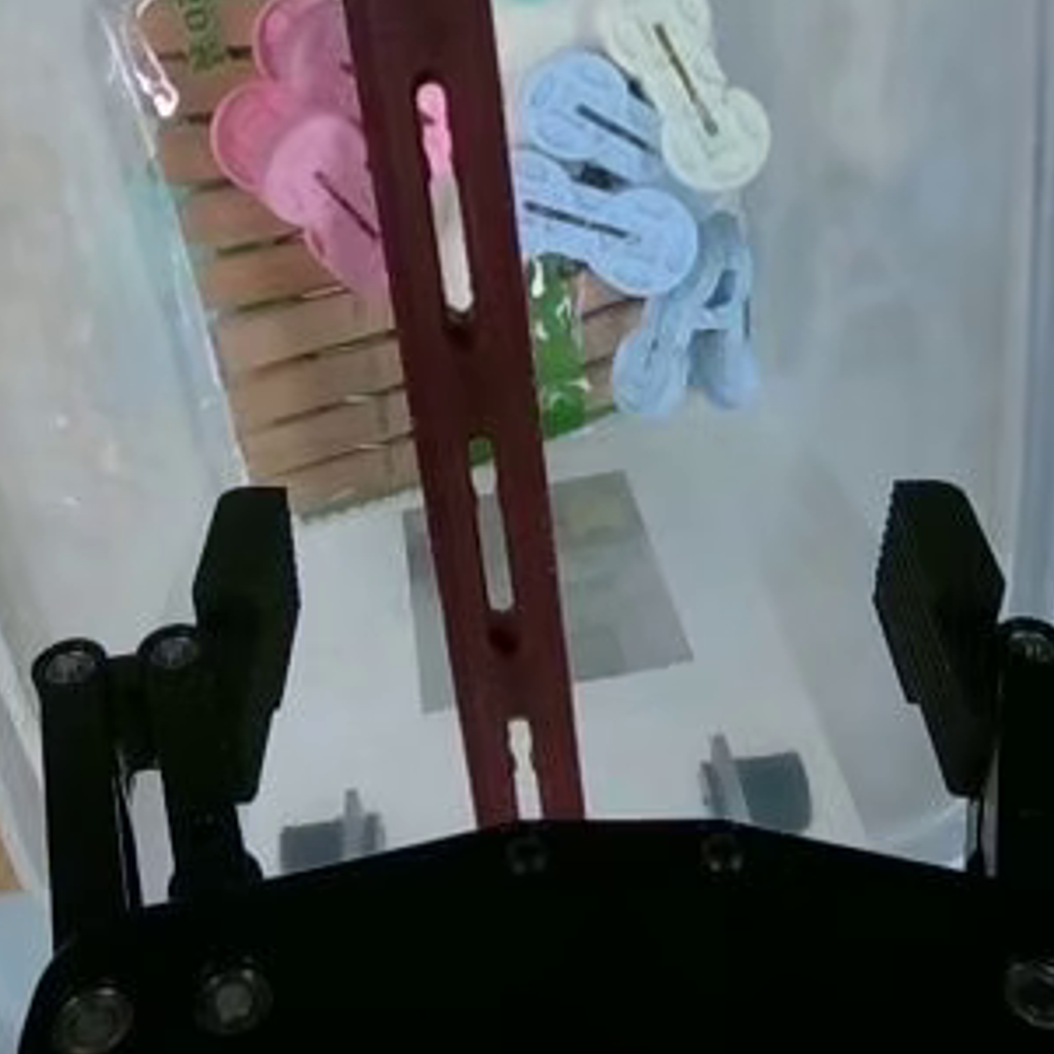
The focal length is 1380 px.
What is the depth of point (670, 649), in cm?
31.3
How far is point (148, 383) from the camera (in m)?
0.360
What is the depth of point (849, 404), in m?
0.373
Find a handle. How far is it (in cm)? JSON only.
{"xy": [421, 71], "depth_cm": 17.4}
